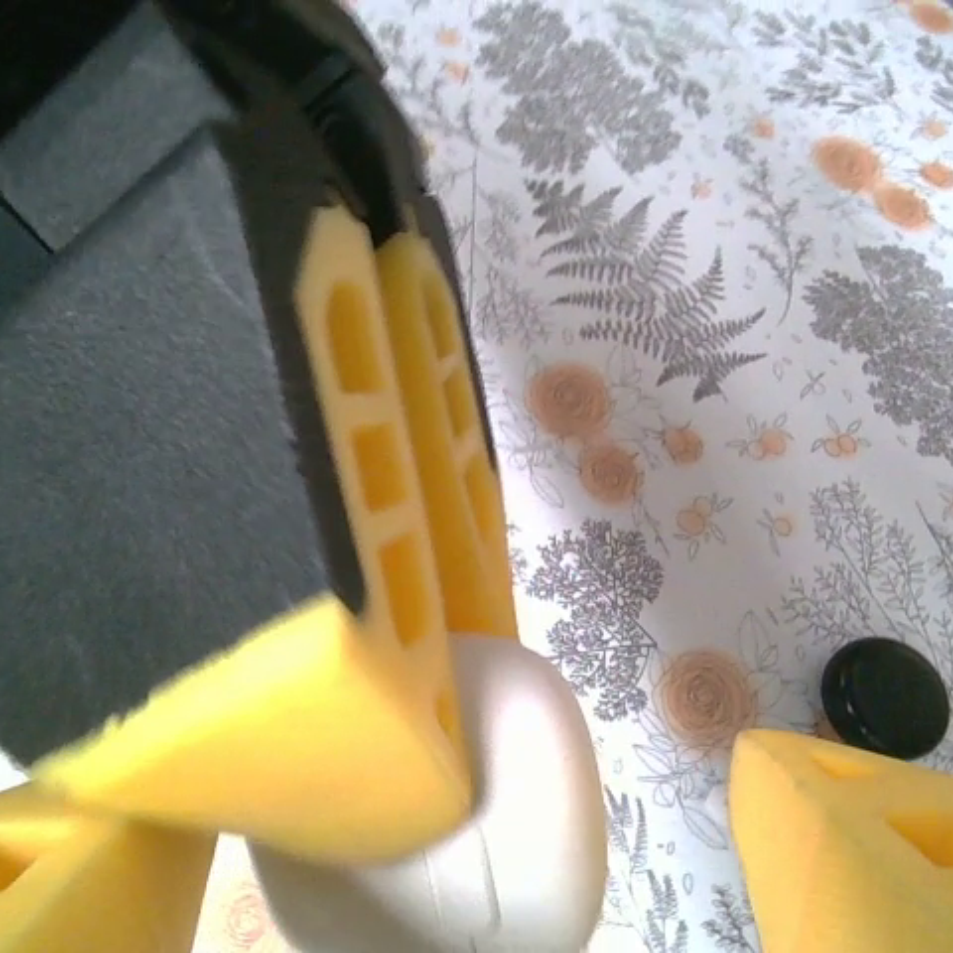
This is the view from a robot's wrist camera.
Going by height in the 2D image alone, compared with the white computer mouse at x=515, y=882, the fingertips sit higher.
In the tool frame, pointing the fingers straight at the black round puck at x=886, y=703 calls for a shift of 6.5 inches right and 5.4 inches down.
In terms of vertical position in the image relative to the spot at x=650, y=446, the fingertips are further down.
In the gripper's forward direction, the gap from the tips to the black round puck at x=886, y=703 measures 6.6 inches.
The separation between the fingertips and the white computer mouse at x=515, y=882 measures 0.5 inches.
